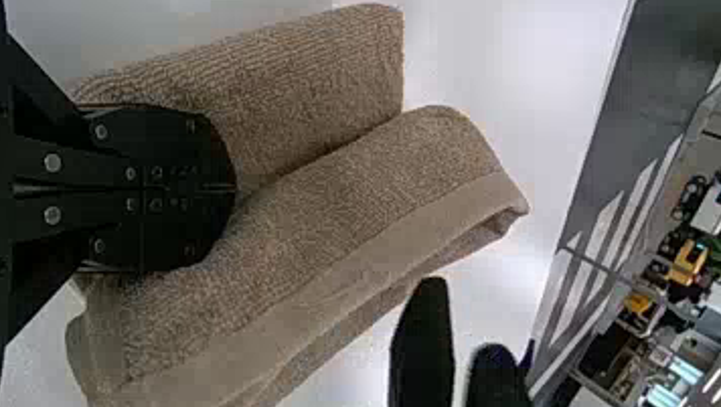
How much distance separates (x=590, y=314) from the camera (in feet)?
20.364

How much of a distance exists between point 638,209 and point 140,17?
6084mm

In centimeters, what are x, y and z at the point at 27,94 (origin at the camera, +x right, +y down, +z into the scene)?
(-8.4, -2.8, 11.3)

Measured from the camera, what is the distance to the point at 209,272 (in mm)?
171

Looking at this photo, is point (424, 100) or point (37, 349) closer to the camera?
point (37, 349)

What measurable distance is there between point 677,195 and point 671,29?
4.460m

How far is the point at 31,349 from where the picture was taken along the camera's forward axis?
0.613ft

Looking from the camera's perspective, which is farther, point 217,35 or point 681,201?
point 681,201

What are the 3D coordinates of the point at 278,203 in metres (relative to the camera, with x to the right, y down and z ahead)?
(-0.035, 0.000, 0.193)

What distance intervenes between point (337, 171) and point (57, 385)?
0.513 feet

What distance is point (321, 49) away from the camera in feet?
0.643

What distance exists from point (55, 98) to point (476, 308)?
1.604 ft

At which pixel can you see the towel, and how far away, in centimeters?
(357, 215), 19.7 centimeters

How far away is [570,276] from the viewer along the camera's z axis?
14.377 ft

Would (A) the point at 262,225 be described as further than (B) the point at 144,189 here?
Yes

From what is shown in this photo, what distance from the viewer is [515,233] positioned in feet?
1.646

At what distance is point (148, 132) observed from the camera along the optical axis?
0.146 m

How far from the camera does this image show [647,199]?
5208mm
